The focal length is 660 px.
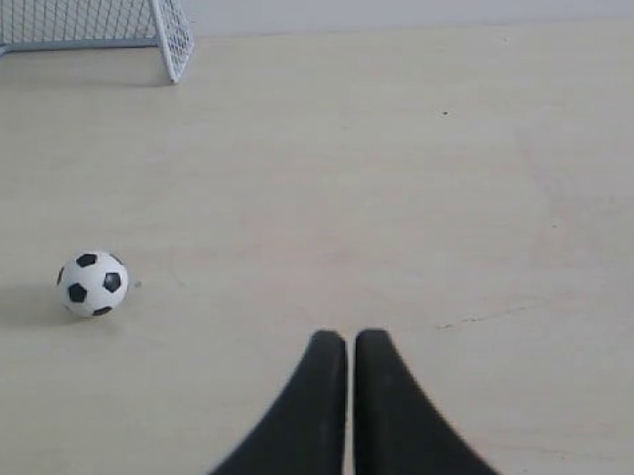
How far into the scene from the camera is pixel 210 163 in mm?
482

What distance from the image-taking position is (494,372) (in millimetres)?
320

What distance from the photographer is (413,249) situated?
39.1cm

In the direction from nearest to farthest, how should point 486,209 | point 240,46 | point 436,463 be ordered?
point 436,463, point 486,209, point 240,46

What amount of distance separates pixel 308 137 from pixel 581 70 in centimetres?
24.5

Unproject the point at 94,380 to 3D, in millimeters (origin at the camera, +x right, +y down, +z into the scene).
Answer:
(-110, 70, 341)

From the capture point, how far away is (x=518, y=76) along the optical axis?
545mm

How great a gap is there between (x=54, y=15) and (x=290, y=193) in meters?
0.349

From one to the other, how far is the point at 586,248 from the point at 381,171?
0.479 feet

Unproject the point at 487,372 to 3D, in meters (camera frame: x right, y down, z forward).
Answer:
(0.083, 0.065, 0.320)

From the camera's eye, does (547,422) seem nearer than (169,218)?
Yes

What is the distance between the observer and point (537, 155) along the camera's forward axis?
0.454 meters

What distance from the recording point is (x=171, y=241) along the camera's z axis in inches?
16.46

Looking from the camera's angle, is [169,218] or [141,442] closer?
[141,442]

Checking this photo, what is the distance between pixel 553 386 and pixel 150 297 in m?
0.220

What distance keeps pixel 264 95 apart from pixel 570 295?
31.2 centimetres

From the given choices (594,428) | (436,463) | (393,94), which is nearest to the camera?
(436,463)

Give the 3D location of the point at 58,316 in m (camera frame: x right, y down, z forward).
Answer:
(-0.141, 0.043, 0.378)

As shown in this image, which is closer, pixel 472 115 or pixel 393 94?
pixel 472 115

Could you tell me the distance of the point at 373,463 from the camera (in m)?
0.077

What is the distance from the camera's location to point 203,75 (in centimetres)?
59.4

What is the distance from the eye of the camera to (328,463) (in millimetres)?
77

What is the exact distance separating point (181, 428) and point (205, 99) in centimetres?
31.9
